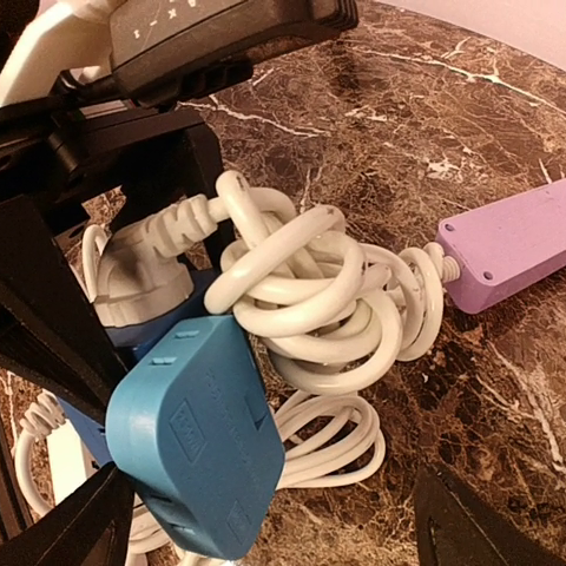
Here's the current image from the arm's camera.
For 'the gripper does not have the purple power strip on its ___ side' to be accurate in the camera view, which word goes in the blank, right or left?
left
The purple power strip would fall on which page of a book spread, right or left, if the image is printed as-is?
right
